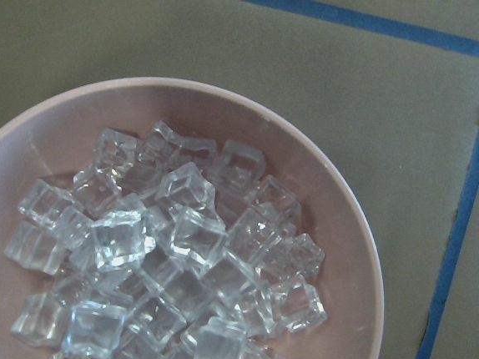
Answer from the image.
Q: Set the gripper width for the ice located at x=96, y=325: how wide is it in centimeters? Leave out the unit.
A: 2.4
